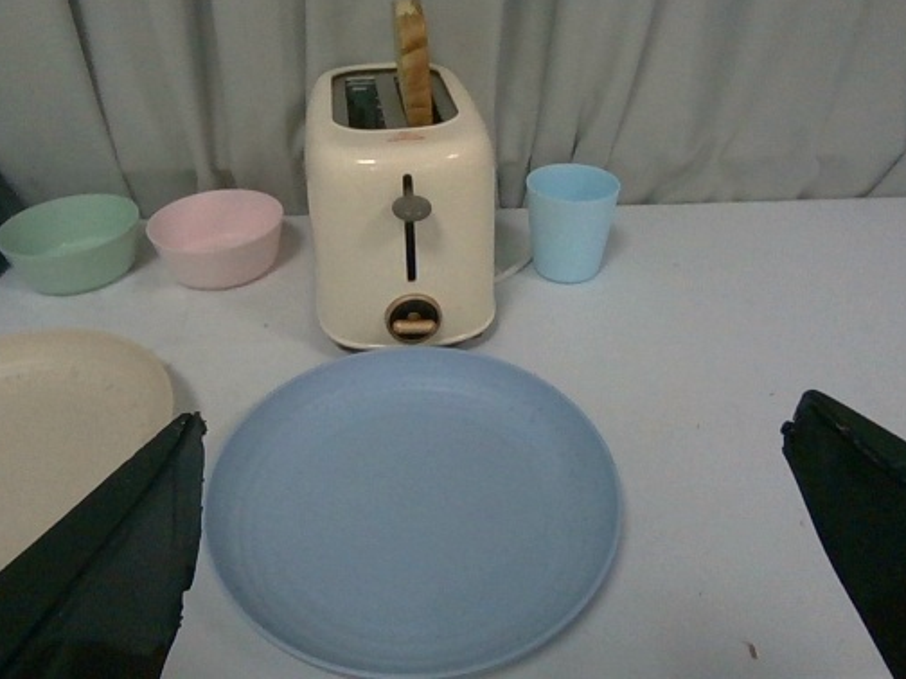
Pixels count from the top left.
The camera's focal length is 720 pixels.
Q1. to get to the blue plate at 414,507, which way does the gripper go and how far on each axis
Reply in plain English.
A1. 6 millimeters to the left, 256 millimeters down and 203 millimeters forward from the fingertips.

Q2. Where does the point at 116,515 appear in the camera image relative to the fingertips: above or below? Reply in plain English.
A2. The point at 116,515 appears below the fingertips in the camera image.

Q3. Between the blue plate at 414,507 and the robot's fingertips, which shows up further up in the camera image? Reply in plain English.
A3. The robot's fingertips are further up in the camera image.

